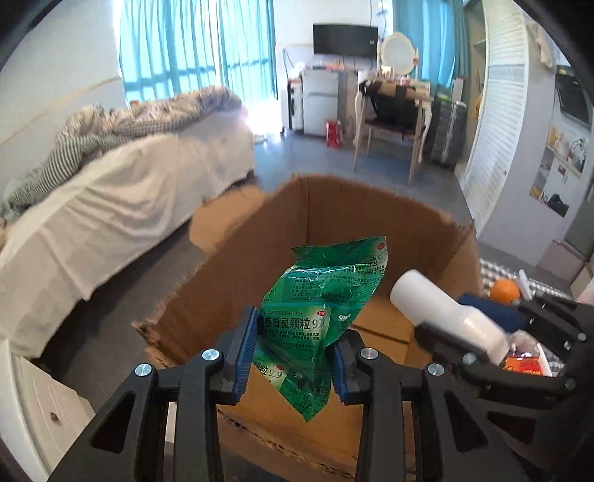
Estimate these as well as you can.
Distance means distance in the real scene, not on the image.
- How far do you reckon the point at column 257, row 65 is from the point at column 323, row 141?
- About 159.2 centimetres
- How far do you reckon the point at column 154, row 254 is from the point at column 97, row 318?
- About 48.4 centimetres
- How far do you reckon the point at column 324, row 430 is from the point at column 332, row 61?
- About 294.3 centimetres
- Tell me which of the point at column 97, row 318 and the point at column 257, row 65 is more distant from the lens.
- The point at column 257, row 65
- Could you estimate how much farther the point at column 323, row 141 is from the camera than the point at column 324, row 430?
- About 201.5 centimetres
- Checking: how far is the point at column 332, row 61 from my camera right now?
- About 187.1 centimetres
